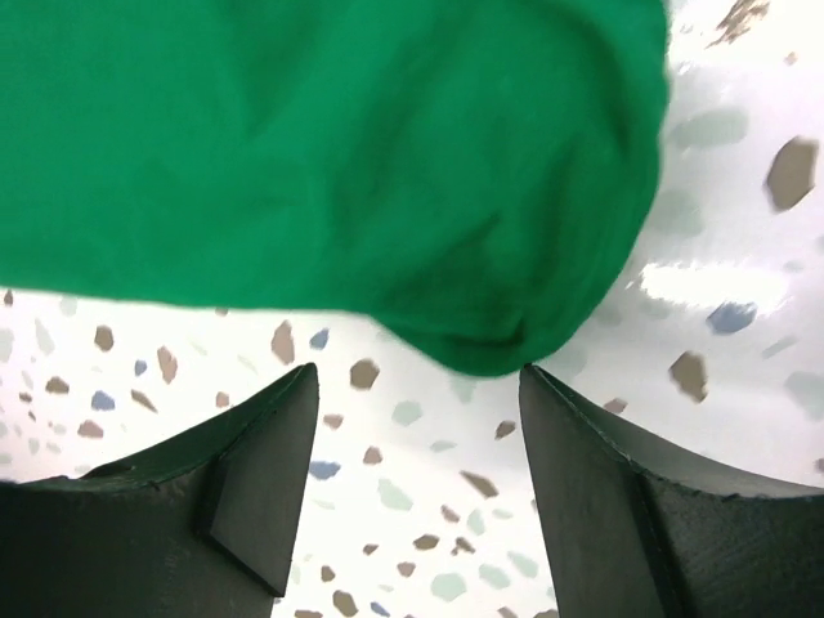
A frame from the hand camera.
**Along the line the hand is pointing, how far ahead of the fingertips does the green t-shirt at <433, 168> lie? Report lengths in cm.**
6.8

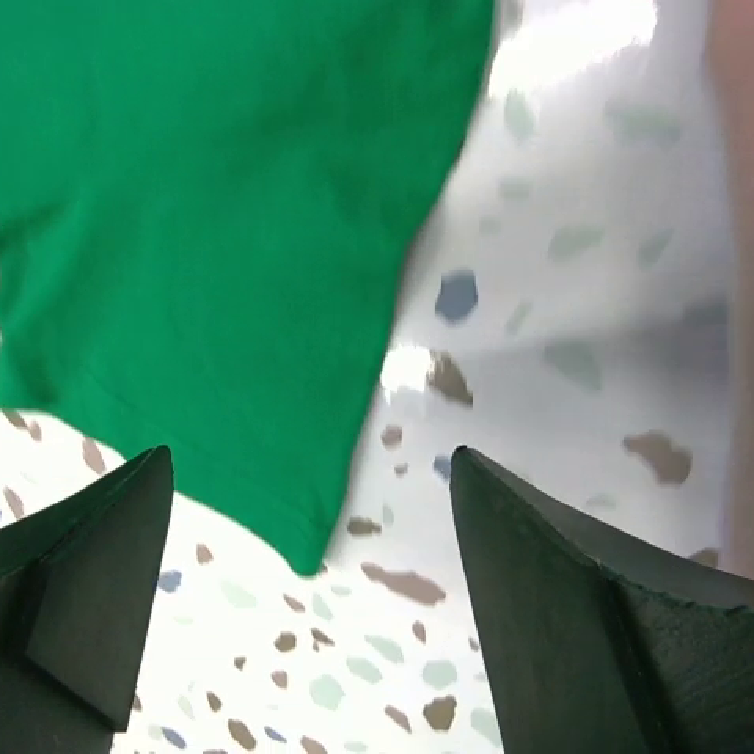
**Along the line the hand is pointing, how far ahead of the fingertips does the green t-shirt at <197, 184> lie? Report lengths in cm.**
9.6

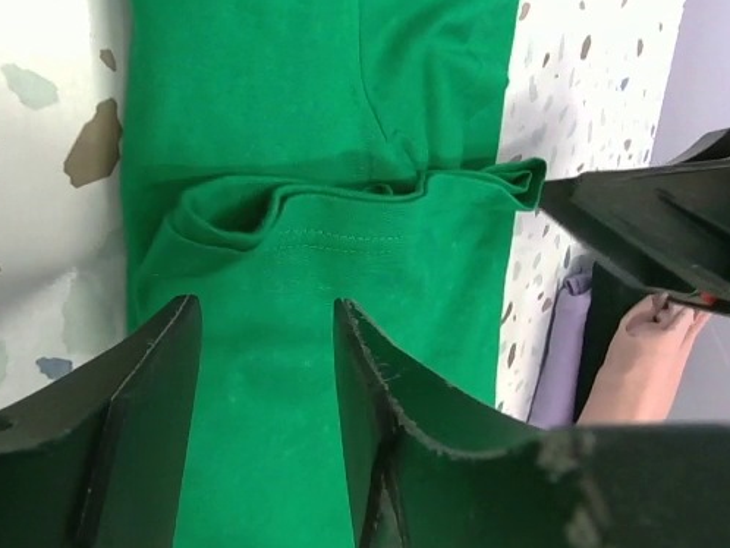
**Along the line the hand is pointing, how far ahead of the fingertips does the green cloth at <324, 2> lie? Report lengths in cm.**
8.8

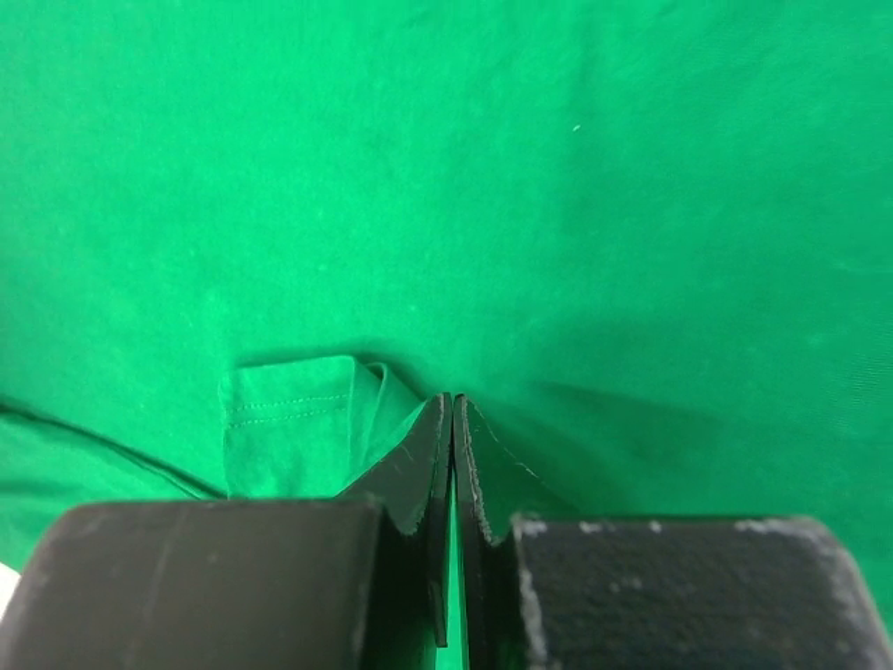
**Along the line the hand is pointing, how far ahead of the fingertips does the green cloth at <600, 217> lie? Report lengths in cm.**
3.8

